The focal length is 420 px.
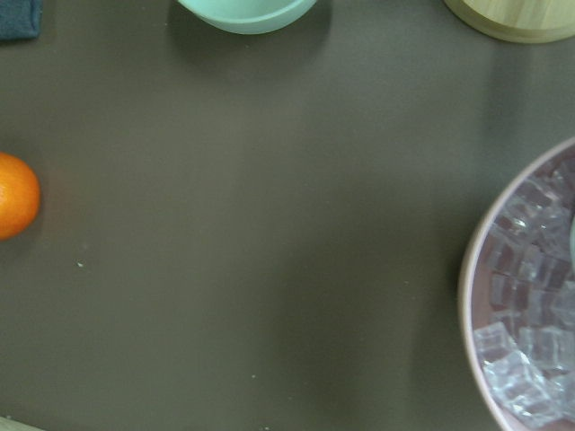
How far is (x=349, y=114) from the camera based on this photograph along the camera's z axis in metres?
0.321

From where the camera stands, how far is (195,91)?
1.114 ft

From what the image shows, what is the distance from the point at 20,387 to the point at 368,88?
0.374 metres

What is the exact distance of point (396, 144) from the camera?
1.033ft

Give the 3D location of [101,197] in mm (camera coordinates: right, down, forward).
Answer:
(-155, -13, 344)

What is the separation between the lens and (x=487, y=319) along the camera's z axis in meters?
0.273

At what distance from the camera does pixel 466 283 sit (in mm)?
206

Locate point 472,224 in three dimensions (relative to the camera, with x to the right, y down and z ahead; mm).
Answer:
(134, 8, 303)

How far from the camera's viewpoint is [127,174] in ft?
1.124

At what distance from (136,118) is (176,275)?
134mm

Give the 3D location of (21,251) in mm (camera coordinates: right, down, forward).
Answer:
(-226, 32, 351)

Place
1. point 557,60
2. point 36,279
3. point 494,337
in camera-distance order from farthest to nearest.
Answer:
point 36,279, point 557,60, point 494,337

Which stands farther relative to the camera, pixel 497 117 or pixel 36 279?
pixel 36 279

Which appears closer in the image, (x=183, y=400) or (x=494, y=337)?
(x=494, y=337)

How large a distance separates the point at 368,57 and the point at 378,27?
0.083 feet

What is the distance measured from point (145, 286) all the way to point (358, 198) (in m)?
0.183

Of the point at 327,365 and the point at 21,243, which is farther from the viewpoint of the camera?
the point at 21,243

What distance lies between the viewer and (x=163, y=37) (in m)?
0.347

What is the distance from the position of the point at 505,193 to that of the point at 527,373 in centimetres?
10.2

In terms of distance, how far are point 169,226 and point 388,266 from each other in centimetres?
17.5

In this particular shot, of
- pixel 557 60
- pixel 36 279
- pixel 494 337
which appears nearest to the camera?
pixel 494 337

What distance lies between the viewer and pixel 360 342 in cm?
30.9

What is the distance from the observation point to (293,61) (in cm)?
33.0
